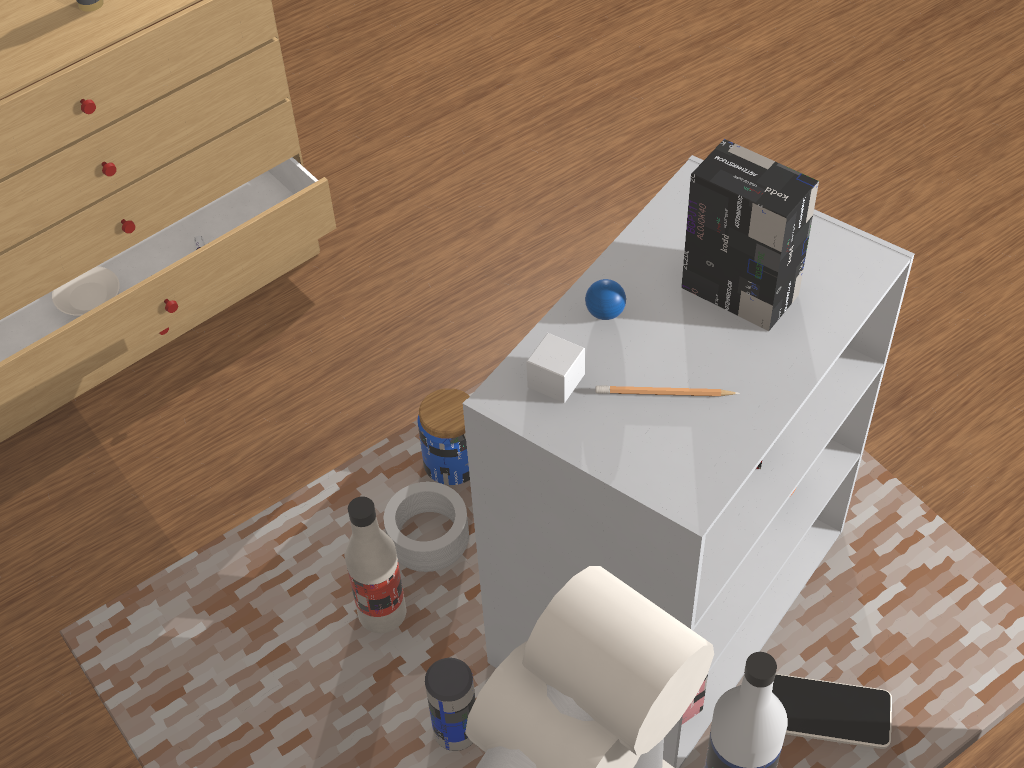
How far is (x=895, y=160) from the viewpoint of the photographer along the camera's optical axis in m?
3.553

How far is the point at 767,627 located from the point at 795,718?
4.80 inches

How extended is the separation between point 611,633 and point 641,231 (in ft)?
1.573

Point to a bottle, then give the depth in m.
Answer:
(748,720), 1.473 m

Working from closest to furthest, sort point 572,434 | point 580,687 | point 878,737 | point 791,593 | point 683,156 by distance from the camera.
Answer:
point 580,687 < point 572,434 < point 878,737 < point 791,593 < point 683,156

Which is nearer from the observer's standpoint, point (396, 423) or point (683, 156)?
point (396, 423)

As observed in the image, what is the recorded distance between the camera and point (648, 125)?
3.662 meters

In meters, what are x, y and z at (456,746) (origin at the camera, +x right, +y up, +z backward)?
(-0.064, -0.416, -1.688)

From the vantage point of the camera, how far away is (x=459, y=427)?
1.849 m

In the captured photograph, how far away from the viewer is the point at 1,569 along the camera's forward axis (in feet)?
9.547

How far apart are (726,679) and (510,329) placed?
63.37 inches

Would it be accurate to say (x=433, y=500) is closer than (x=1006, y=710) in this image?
No

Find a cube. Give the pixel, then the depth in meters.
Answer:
[555,367], 1.347 meters

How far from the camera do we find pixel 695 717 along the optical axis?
1711 millimetres

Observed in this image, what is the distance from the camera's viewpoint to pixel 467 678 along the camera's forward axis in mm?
1611

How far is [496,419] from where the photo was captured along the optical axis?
1361 millimetres

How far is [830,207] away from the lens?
3.461m

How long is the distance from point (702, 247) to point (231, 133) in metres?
1.819

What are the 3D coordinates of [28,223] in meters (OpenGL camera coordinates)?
(-0.921, 0.306, -2.798)
